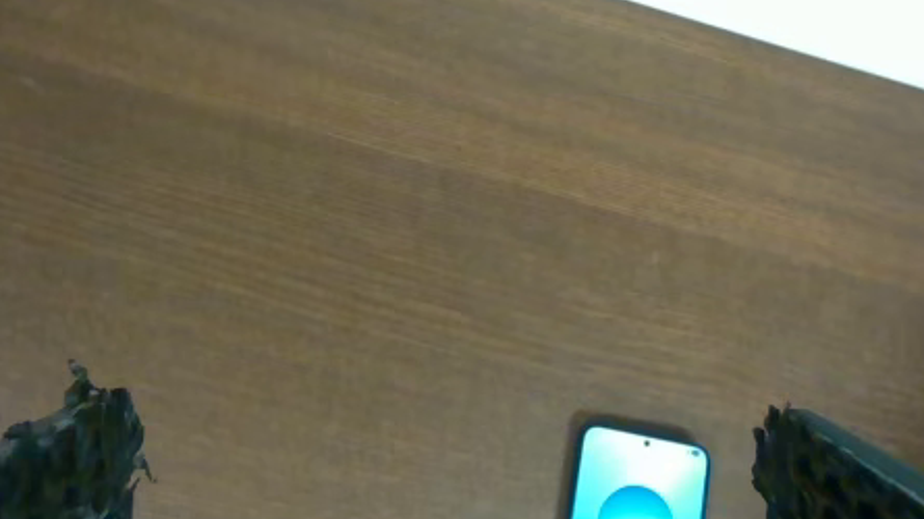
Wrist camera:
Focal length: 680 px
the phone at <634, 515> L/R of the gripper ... right
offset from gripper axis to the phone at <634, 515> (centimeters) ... 9 to the right, then 24 down
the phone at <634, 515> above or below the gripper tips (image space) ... below
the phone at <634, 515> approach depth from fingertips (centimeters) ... 18
